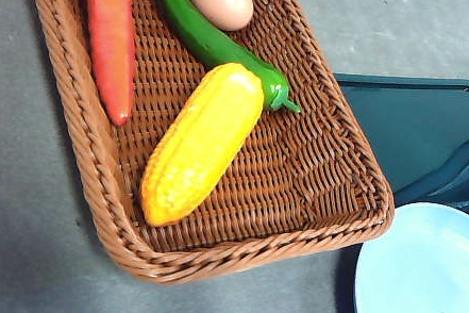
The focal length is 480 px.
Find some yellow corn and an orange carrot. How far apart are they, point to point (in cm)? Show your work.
Yellow corn: at (200, 143), depth ≈ 30.1 cm
Orange carrot: at (111, 26), depth ≈ 32.8 cm
Difference in the image plane ≈ 10.5 cm
Depth difference = 32.8 - 30.1 = 2.7 cm
Total distance = √(difference in the image plane² + depth difference²) = √(10.5² + 2.7²) = 10.8 cm
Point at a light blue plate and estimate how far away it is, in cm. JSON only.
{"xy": [453, 302], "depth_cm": 41.1}
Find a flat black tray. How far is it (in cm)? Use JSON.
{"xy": [421, 133], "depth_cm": 49.9}
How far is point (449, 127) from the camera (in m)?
0.53
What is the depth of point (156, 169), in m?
0.29
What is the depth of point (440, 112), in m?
0.53
